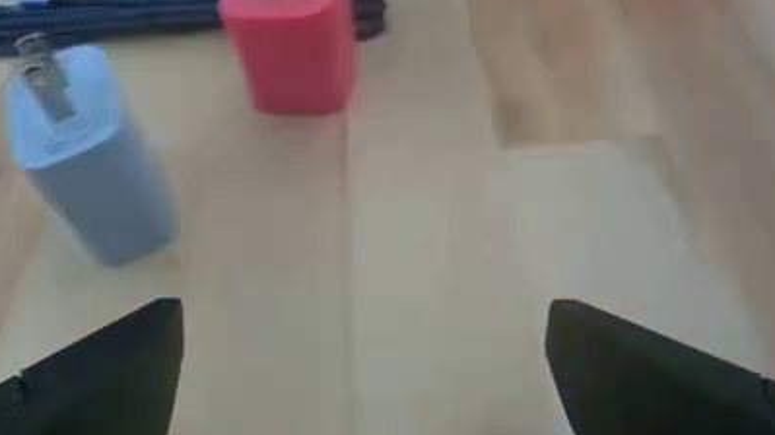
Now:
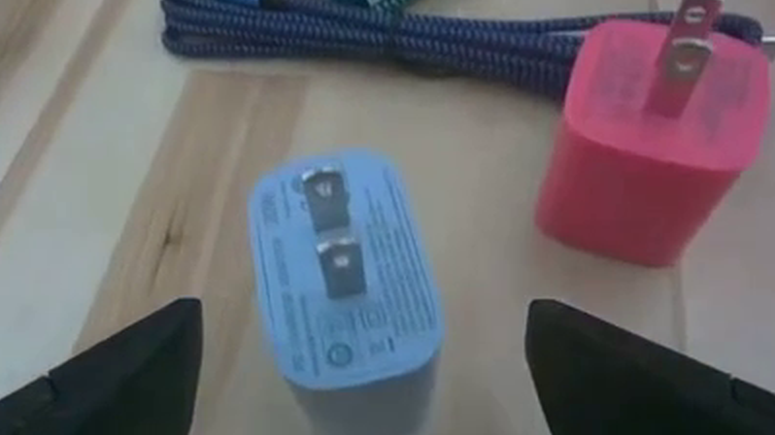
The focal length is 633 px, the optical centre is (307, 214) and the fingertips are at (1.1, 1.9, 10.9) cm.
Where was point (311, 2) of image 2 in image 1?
out of view
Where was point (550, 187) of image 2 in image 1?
[245, 71]
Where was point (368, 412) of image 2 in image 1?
[100, 203]
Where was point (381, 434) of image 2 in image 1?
[136, 244]
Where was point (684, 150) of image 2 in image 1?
[293, 8]
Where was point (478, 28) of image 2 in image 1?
out of view
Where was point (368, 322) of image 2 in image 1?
[76, 128]
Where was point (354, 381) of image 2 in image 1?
[65, 156]
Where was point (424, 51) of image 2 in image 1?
[176, 14]
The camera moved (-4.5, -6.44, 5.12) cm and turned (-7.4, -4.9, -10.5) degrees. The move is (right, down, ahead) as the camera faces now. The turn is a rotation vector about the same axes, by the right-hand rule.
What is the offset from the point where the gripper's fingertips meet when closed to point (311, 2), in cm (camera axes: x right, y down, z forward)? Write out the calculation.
Match in image 1: out of view, so can't triangulate
Estimated depth ≈ 18.3 cm
Right of the camera = (x - centre x) × depth / focal length = (311 - 307) × 18.3 / 633 = 0.1 cm
Down from the camera = (y - centre y) × depth / focal length = (2 - 214) × 18.3 / 633 = -6.1 cm
Offset = (right, down, depth) - fingertips = (0.1, -6.1, 18.3) - (1.1, 1.9, 10.9) = (-1.0, -8.0, 7.4) cm
Between the fingers? no
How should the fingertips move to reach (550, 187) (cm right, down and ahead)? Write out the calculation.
Match in image 1: (245, 71)
Lens distortion: small
Without the rotation = (245, 71) rotated by (7.4, 4.9, 10.5) degrees = (333, -21)
Shift in x = 333 - 550 = -217 px
Pixels from centre = 333 - 307 = 26 px
Depth = (focal length × move right - pixels from centre × move ahead) / shift = (633 × (-4.5) - 26 × 5.12) / (-217) = (-2848.5 - 133.12) / (-217) = -2981.62 / (-217) = 13.7 cm
Right of the camera = (x - centre x) × depth / focal length = (550 - 307) × 13.7 / 633 = 5.3 cm
Down from the camera = (y - centre y) × depth / focal length = (187 - 214) × 13.7 / 633 = -0.6 cm
Offset = (right, down, depth) - fingertips = (5.3, -0.6, 13.7) - (1.1, 1.9, 10.9) = (4.2, -2.5, 2.8) cm
Between the fingers? no
